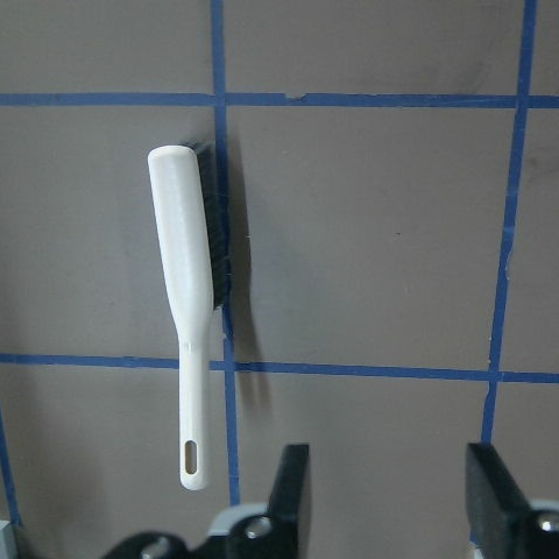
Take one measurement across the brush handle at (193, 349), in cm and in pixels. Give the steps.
True size ≈ 26.9 cm
Edges: (172, 146), (207, 482)
Size in the image = √((207 − 172)² + (482 − 146)²) = 338 px
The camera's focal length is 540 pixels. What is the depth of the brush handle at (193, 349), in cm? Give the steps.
Depth = focal length × true size / size in the image = 540 × 26.9 / 338 = 43.0 cm
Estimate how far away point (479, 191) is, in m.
0.448
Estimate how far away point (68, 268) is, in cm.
48.8
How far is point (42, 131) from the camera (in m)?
0.455
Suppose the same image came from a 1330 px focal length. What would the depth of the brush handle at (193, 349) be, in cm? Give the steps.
Depth = focal length × true size / size in the image = 1330 × 26.9 / 338 = 105.8 cm
